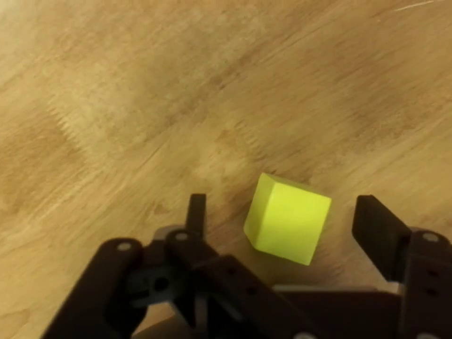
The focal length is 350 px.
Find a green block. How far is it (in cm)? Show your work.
Pixel: (289, 208)
Endpoints: (274, 254), (297, 183)
Apparent size = sqrt((297 - 274)^2 + (254 - 183)^2) = 75 px
Actual size ≈ 3.5 cm
Distance from the camera = focal length * actual size / apparent size = 350 * 3.5 / 75 = 16.3 cm
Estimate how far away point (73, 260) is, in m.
0.204
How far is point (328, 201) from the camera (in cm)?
15.9
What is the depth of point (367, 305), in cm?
9.0
